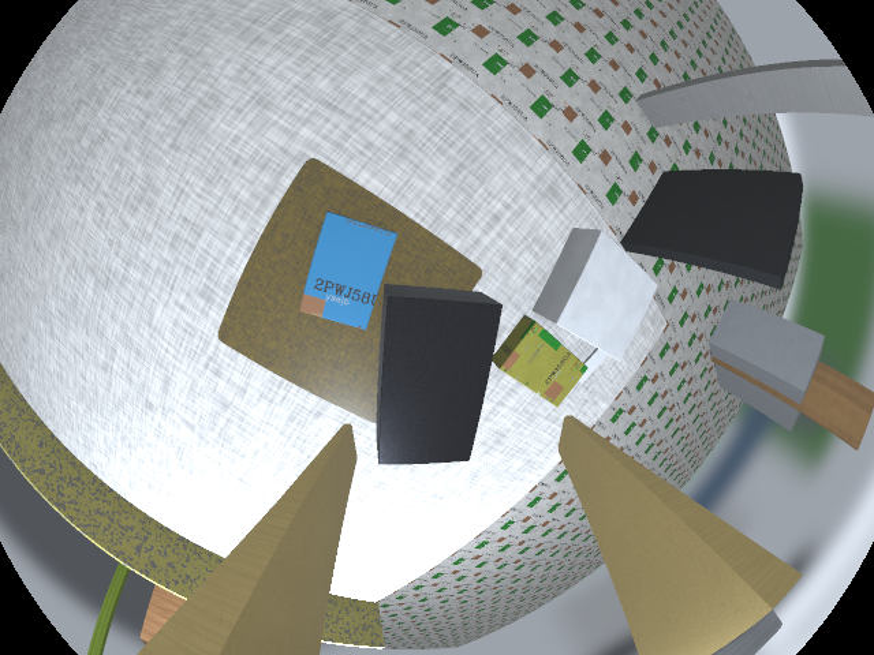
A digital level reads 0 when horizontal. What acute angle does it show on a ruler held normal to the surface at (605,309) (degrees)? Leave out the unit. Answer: 90
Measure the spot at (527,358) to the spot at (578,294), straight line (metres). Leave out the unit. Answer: 0.112
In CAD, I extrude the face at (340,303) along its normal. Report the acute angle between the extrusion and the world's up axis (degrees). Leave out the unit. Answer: 0
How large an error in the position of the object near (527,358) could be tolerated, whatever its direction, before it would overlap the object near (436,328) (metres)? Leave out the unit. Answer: 0.032
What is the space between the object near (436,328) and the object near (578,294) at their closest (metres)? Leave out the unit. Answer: 0.083
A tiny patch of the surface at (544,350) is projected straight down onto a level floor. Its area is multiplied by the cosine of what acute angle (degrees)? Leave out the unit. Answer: 0
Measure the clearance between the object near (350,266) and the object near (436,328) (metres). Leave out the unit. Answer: 0.008
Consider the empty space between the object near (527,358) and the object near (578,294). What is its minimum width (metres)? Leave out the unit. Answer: 0.011
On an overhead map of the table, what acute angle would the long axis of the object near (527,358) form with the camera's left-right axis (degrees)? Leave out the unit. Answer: 37
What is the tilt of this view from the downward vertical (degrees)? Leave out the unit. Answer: 22
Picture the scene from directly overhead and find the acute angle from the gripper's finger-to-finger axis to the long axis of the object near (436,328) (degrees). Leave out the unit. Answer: 82
